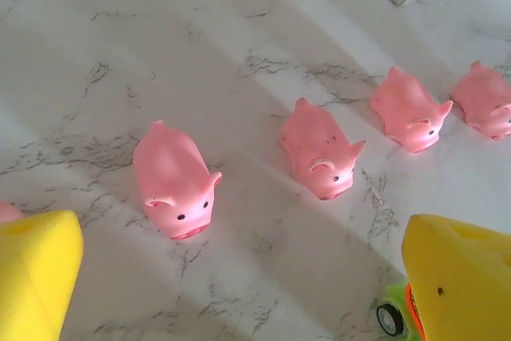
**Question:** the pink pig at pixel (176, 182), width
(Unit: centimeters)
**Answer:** About 4 centimeters

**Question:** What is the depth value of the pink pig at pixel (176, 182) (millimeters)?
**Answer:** About 148 millimeters

